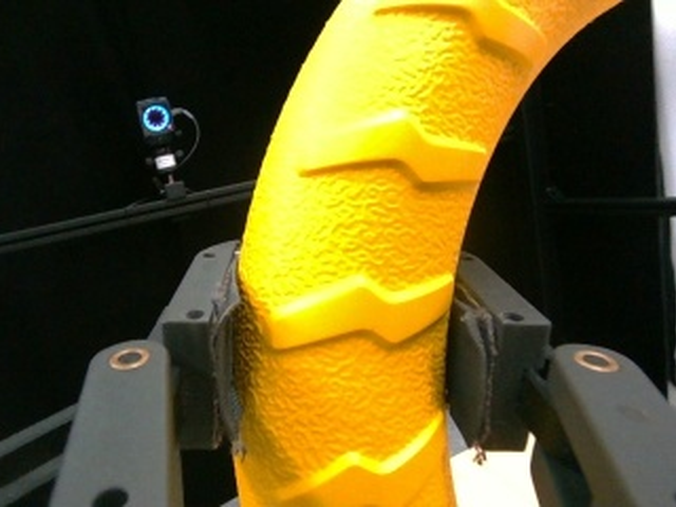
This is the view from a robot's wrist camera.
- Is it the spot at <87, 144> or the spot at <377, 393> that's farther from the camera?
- The spot at <87, 144> is further.
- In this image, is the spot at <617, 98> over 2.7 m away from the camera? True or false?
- false
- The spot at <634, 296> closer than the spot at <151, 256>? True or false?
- false
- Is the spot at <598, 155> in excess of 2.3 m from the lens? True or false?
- false
